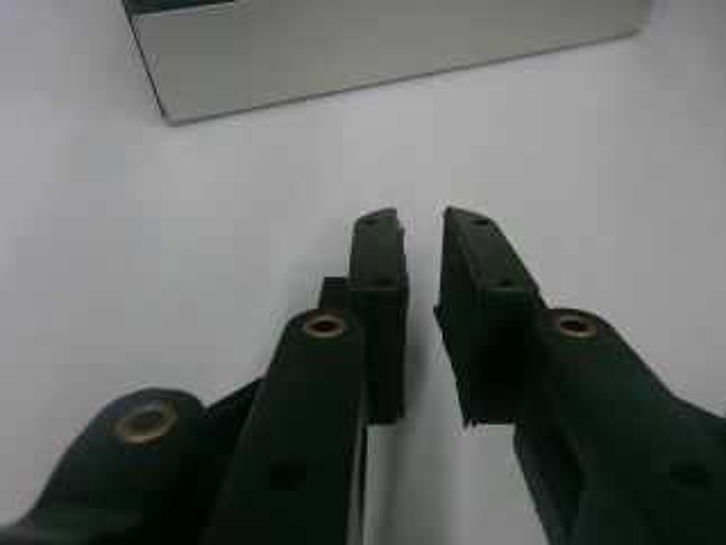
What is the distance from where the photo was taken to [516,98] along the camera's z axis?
0.15m

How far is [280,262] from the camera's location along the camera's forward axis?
115mm

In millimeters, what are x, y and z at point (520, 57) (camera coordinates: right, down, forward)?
(53, -72, 162)

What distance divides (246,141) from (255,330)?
57 mm

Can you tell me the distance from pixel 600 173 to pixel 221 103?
11.1 centimetres

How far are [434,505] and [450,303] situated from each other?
4.7 cm

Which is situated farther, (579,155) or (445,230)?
(579,155)

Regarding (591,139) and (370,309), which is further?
(591,139)

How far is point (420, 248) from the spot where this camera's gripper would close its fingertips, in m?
0.02

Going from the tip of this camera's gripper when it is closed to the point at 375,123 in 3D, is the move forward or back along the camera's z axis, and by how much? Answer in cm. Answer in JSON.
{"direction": "forward", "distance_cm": 3.5}

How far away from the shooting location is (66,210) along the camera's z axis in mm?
114

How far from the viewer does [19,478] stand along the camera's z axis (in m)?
0.09

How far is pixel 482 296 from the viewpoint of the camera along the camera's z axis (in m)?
0.07

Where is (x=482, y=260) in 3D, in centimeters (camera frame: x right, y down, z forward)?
(2.0, -0.2, 8.3)

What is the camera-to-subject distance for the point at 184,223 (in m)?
0.12

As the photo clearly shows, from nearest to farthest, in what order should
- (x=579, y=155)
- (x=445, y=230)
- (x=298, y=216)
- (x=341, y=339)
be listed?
(x=341, y=339)
(x=445, y=230)
(x=298, y=216)
(x=579, y=155)

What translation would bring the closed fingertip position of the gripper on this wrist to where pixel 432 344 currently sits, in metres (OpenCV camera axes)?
(0.006, 0.021, 0.007)

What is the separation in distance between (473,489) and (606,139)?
11.3cm

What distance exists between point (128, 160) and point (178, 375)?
5.6 centimetres

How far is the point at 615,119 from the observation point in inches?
6.13

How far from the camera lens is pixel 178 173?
0.425ft

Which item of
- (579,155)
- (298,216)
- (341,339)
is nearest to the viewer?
(341,339)

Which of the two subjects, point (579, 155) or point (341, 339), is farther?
point (579, 155)

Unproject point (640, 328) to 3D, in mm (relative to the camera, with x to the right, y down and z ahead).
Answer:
(71, 14, 121)

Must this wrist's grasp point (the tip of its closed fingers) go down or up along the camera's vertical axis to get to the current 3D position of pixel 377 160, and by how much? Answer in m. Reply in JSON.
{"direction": "up", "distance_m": 0.026}

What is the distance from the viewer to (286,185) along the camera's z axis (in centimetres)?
12.7

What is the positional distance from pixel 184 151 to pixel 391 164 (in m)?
0.06
